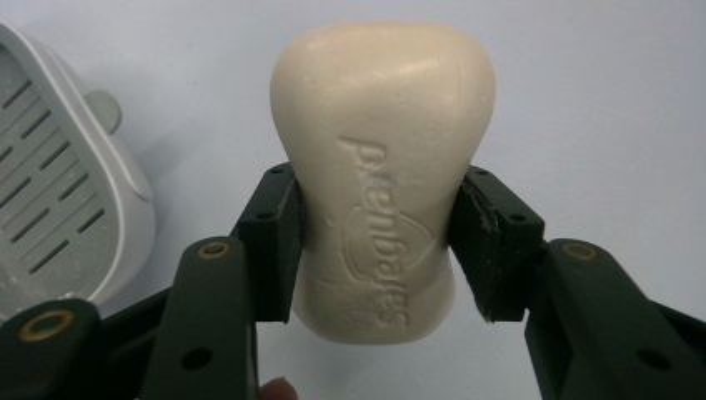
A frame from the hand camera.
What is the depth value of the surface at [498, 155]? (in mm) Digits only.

197

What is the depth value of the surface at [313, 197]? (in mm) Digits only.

90

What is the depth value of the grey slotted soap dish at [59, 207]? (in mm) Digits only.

151

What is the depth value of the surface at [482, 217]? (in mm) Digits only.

82

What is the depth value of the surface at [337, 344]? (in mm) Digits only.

179

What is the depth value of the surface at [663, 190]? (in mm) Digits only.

199

